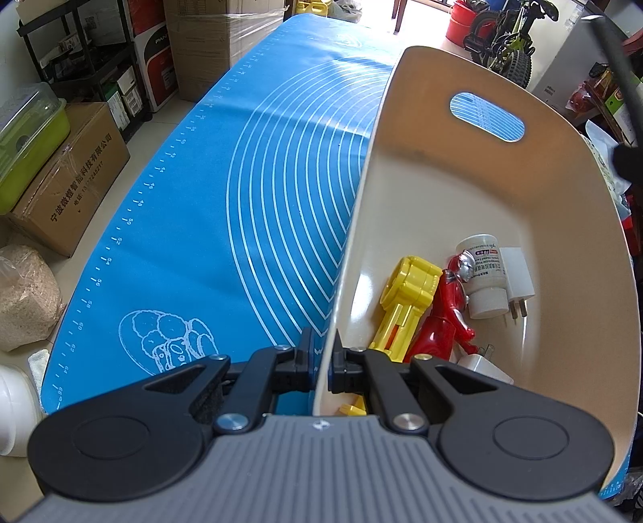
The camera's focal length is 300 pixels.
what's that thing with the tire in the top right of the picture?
it's a bike, partly cut off by the edge of the photo.
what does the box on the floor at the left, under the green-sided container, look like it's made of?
brown cardboard
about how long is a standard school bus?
roughly 10 to 14 meters
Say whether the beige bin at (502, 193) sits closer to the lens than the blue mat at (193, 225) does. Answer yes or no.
no
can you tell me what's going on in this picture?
a black gripper is at the edge of a beige bin holding a few small items, which sits on a blue mat with white markings in a cluttered room.
